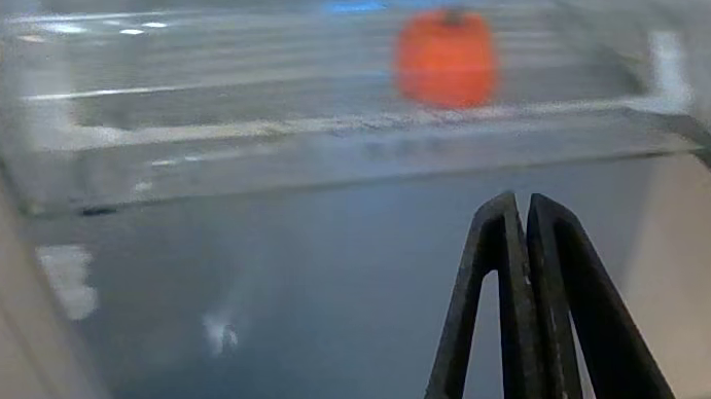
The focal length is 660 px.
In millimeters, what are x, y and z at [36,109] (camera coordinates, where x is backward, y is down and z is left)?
(-395, -48, 169)

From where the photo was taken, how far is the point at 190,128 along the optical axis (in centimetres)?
41.3

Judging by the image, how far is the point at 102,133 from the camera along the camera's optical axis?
1.336ft

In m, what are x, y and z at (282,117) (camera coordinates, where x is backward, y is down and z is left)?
(-0.418, -0.049, 0.042)

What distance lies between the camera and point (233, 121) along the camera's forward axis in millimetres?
414

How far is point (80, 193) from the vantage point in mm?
427

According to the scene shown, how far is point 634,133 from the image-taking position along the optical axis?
18.90 inches

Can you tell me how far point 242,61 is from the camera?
0.396 metres

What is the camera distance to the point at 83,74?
0.388 metres

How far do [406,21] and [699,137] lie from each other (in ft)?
0.844

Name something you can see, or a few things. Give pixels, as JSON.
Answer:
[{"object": "drawer", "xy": [320, 141]}]

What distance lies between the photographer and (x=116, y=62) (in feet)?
1.269

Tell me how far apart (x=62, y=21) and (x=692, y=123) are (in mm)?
419

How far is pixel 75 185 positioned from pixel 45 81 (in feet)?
0.214
